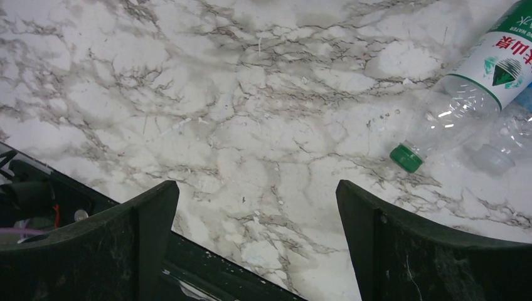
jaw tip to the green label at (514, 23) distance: 11.4 inches.
